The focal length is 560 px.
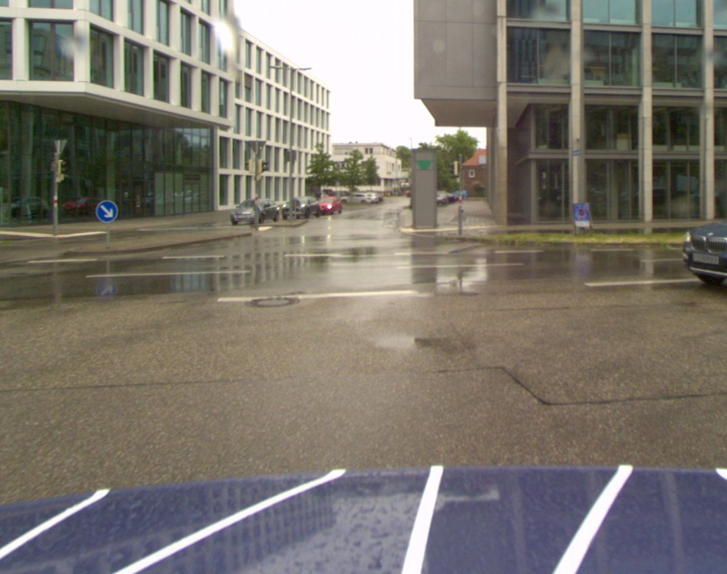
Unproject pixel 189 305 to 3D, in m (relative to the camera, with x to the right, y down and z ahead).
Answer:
(-2.57, 0.23, 9.14)

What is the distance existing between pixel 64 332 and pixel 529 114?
30.5 m

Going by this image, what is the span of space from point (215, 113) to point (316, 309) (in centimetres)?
3488

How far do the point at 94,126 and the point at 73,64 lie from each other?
8645 mm

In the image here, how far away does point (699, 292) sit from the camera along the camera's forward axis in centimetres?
921

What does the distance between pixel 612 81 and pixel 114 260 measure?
998 inches

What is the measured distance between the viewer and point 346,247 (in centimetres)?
1822

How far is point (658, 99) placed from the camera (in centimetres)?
2758

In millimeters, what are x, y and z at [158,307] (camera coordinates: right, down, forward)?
(-3009, 230, 9115)

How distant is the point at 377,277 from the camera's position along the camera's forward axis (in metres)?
11.7

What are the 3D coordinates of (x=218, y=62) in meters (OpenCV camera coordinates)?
(-10.14, -16.01, 39.26)

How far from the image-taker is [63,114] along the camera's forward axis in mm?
32765

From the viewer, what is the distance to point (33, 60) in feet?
90.7

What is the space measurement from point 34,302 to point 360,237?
14.0 metres

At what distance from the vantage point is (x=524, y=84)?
2757 cm

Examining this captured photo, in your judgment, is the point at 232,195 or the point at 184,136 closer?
the point at 184,136

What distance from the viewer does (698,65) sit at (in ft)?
91.0

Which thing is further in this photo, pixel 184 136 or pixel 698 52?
pixel 184 136

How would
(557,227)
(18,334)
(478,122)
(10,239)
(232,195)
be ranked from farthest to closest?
(232,195) → (478,122) → (557,227) → (10,239) → (18,334)

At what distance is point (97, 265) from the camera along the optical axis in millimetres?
14509

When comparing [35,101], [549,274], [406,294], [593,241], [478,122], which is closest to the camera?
[406,294]

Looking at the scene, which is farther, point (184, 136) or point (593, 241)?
point (184, 136)

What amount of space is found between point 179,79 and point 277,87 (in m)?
29.4
